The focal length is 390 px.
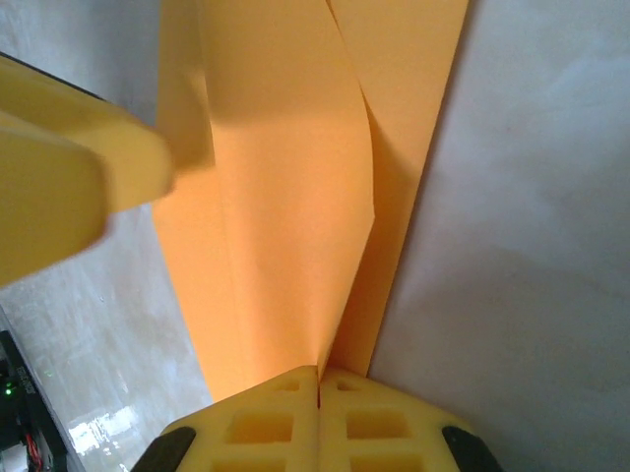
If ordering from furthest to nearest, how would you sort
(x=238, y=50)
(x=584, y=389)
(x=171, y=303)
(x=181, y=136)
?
(x=171, y=303)
(x=181, y=136)
(x=238, y=50)
(x=584, y=389)

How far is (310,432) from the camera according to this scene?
63 mm

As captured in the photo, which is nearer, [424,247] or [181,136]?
[424,247]

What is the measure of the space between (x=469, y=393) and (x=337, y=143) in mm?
52

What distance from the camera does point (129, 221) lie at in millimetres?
157

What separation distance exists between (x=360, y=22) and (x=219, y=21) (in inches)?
1.49

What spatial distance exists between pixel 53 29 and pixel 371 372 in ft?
0.681

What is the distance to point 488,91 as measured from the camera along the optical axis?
0.059 meters

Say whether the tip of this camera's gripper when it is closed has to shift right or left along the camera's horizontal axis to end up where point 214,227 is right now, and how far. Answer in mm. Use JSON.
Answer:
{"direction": "left", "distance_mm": 30}

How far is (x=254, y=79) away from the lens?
0.084 metres

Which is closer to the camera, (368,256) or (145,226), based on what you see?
(368,256)

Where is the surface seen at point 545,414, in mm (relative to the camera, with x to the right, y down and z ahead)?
(37, 28, 61)

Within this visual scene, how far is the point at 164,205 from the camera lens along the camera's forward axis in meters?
0.130

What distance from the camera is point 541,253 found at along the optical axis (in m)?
0.057

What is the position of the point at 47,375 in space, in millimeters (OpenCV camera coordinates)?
(-224, 113, 320)

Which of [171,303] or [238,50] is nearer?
[238,50]

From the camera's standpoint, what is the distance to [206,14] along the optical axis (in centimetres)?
9.0

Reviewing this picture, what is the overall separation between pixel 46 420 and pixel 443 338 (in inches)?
15.93

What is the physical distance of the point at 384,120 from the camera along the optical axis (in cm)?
6.8

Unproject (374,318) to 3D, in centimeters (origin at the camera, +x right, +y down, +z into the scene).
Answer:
(1.2, 1.6, 7.9)

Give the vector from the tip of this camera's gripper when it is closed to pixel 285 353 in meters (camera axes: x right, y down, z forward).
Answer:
(-0.008, -0.007, 0.003)

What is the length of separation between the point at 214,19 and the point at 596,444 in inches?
4.27

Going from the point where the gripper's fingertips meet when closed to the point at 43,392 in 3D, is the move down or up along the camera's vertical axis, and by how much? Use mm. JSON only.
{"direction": "down", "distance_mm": 103}

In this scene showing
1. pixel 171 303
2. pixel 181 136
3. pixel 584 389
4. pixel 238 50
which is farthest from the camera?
pixel 171 303

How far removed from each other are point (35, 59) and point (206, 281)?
0.585ft

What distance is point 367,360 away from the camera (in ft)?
0.270

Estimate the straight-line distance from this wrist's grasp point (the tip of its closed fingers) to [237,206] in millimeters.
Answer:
48
